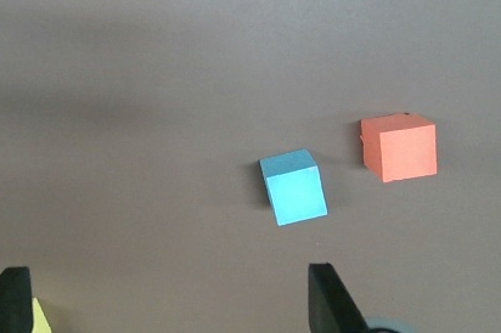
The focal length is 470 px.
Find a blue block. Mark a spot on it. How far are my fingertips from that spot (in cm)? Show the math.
Where the fingertips would meet: pixel (171, 271), depth ≈ 16.4 cm
Blue block: pixel (292, 178), depth ≈ 52.1 cm
Ahead = object depth - fingertip depth = 52.1 - 16.4 = 35.7 cm
Right of the fingertips ≈ 11.1 cm
Down from the fingertips ≈ 2.6 cm
Straight-line distance = sqrt(ahead^2 + right^2 + down^2) = sqrt(35.7^2 + 11.1^2 + 2.6^2) = 37.5 cm
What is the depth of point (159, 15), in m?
0.537
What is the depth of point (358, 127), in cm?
57.1
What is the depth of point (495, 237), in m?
0.607
